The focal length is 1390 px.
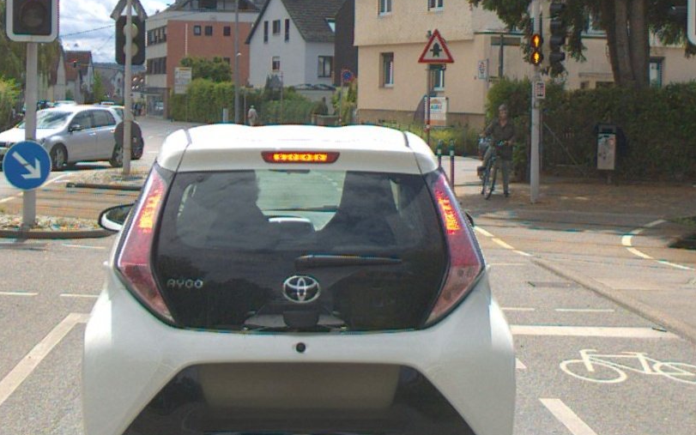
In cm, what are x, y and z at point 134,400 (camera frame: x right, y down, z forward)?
(-75, 61, 493)

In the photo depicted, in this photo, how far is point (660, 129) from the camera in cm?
2786

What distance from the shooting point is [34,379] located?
7981mm

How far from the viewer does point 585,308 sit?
11.9 meters

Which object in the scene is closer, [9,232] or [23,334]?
[23,334]

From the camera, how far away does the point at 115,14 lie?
2923cm

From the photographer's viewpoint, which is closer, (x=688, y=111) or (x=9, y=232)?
(x=9, y=232)

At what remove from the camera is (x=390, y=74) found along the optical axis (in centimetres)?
5681

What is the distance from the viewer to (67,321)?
10343mm

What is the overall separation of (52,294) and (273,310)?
7094mm

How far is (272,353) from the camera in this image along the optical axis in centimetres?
495

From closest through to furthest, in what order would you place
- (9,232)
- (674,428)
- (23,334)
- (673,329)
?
1. (674,428)
2. (23,334)
3. (673,329)
4. (9,232)

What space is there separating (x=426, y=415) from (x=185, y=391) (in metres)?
0.85

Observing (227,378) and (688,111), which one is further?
(688,111)

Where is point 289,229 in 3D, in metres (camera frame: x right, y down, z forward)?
(-0.26, 0.05, 6.17)

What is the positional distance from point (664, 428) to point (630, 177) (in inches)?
841

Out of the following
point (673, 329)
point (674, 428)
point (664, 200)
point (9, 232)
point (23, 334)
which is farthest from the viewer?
point (664, 200)

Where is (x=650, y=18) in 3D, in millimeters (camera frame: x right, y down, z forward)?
(6631, -4162, 30390)

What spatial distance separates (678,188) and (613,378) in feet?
64.1

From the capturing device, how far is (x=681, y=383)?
8.41 meters

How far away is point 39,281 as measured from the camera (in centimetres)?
1254

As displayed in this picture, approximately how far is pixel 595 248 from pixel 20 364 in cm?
1132

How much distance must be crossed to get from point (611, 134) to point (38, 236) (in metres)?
14.6
